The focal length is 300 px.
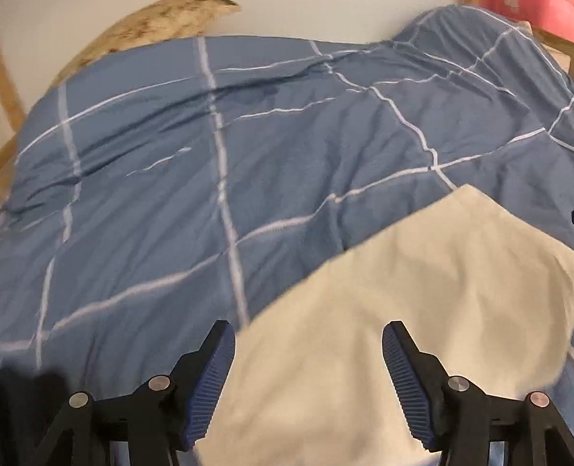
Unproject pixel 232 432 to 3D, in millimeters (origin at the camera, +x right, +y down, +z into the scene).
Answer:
(-42, 140, 173)

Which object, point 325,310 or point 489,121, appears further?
point 489,121

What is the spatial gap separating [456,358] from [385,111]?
1.361 ft

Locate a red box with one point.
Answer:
(533, 1)

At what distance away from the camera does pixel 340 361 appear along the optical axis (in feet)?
0.742

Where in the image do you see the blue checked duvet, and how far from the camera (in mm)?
(215, 155), 440 mm

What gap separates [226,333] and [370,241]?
0.227 metres

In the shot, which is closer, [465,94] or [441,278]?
[441,278]

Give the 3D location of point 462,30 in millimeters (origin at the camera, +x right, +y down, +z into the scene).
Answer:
(523, -648, 638)

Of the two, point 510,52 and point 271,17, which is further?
point 271,17

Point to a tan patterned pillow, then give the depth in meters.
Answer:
(158, 25), 0.510 meters

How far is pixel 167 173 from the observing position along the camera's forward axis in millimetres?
444

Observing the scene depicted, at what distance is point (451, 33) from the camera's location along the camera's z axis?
0.653 m

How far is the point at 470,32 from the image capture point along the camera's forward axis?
619 mm

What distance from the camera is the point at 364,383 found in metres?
0.209

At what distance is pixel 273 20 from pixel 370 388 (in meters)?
1.036

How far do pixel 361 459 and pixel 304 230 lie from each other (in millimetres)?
239

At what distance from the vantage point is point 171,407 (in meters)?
0.068

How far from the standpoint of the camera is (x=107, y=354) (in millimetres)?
266

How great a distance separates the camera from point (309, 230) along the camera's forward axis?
13.00 inches
